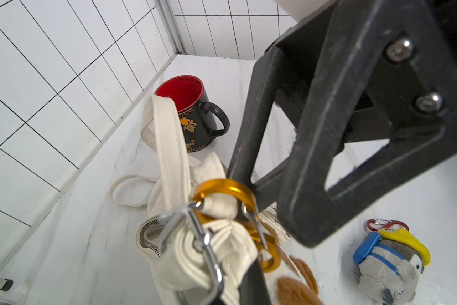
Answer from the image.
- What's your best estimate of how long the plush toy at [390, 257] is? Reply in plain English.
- From one end to the other, the plush toy at [390, 257] is roughly 8.4 centimeters.
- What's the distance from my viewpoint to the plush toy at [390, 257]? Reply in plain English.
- The camera is separated from the plush toy at [390, 257] by 27.2 centimeters.
